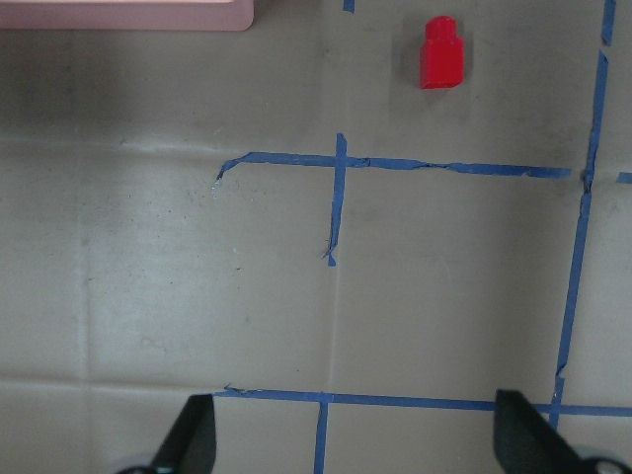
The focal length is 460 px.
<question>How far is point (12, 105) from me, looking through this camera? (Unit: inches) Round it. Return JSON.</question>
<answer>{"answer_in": 17}</answer>
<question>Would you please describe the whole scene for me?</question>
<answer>The view looks down on a pale, greyish surface with faint creases and strips of blue tape laid across it. A small red object stands out near the top right, and part of a pink item with a rounded corner shows at the top left. Two dark, blurry gripper fingers appear along the bottom edge.</answer>
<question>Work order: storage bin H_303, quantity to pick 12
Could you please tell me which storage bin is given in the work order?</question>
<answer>Storage bin H_303</answer>
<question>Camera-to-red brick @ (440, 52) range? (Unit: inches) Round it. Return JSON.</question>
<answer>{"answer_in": 16}</answer>
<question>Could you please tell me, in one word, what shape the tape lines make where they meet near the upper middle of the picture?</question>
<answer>Cross</answer>
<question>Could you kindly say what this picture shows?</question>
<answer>It shows a light surface marked with blue tape, with a small red object, part of a pink item and the dark fingers of a gripper in view.</answer>
